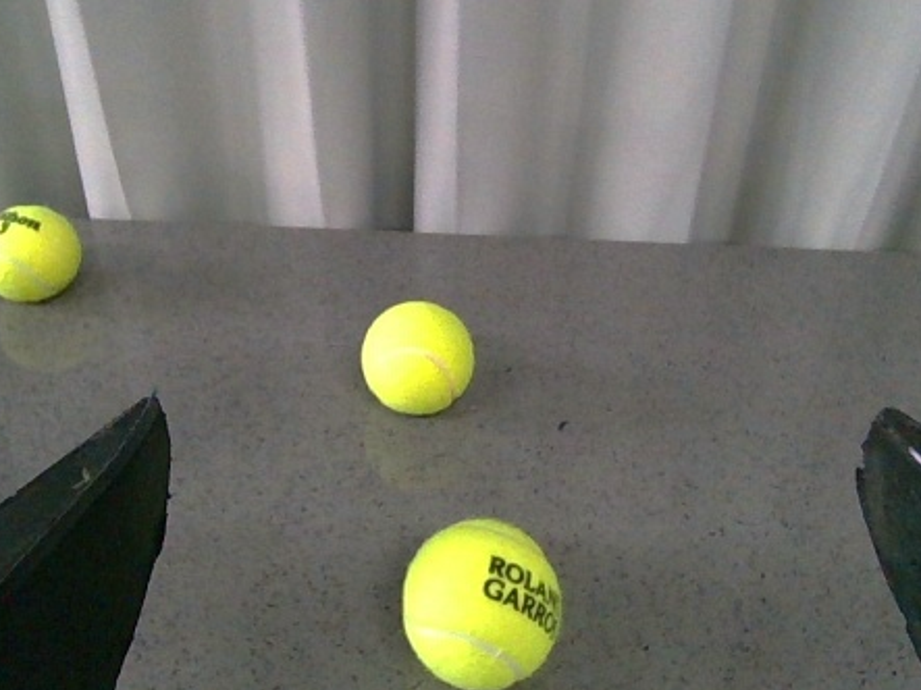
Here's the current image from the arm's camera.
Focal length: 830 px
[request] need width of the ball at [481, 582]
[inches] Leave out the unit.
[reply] 2.6
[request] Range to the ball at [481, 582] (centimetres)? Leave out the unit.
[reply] 33.7
